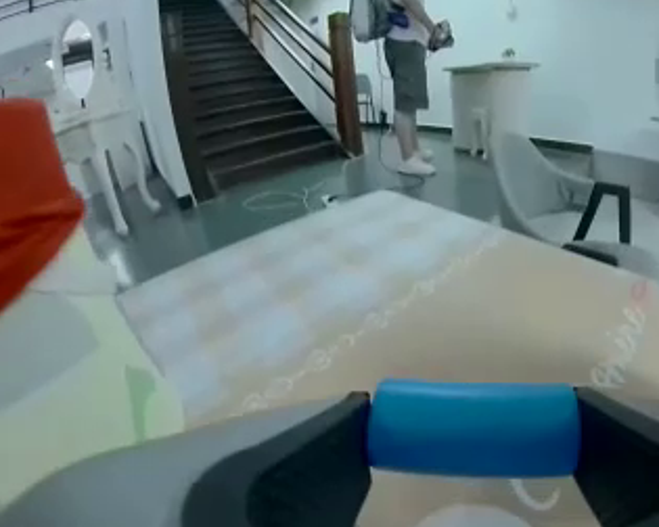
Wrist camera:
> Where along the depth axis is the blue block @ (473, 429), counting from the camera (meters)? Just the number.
0.071
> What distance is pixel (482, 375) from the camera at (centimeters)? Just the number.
17.5
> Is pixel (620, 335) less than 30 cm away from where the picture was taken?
Yes.
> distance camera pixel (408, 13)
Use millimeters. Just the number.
1631
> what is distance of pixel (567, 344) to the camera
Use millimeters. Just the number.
168
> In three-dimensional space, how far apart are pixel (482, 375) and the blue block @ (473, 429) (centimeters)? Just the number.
12.1
